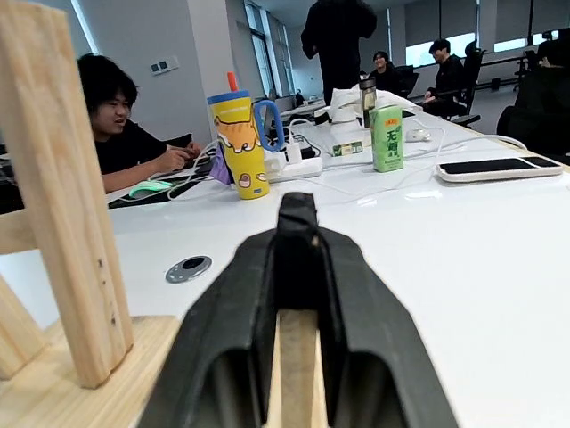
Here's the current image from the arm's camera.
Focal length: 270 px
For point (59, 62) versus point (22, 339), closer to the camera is point (59, 62).
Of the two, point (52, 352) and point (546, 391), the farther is point (52, 352).
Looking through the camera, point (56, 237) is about 14.0 centimeters away.
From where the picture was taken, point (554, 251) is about 24.8 centimeters away.
